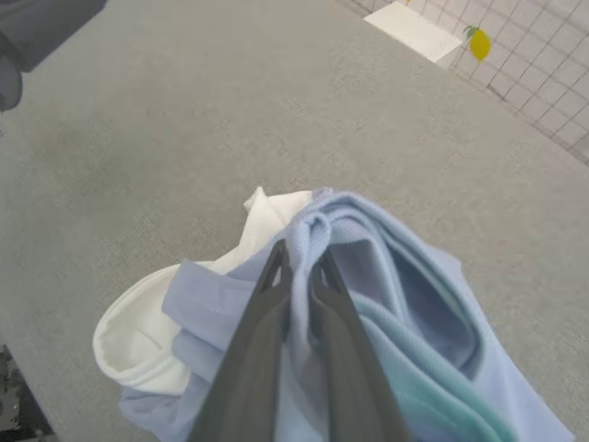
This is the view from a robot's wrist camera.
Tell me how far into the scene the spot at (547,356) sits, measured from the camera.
19.8 centimeters
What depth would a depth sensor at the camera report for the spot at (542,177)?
26.7 centimeters
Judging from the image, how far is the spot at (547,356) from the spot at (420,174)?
15.4 centimeters
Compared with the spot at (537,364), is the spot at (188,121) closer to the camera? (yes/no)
no
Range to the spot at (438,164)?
26.2 centimeters
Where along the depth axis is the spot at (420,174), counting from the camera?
25.5 centimeters
